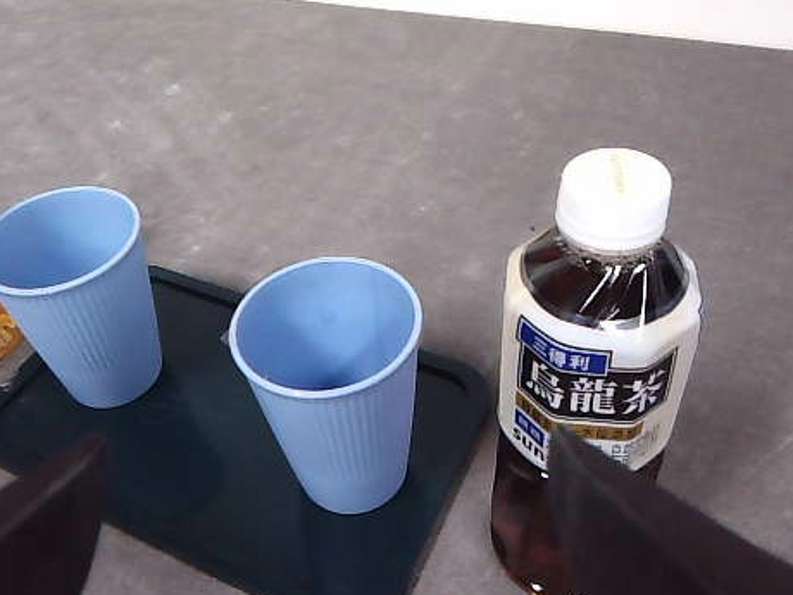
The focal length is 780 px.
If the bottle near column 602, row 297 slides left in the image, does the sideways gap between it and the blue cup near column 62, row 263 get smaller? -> yes
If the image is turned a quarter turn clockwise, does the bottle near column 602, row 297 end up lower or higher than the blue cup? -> lower
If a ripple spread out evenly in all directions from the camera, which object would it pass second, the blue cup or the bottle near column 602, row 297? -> the blue cup
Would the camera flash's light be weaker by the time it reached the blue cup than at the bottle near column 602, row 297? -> yes
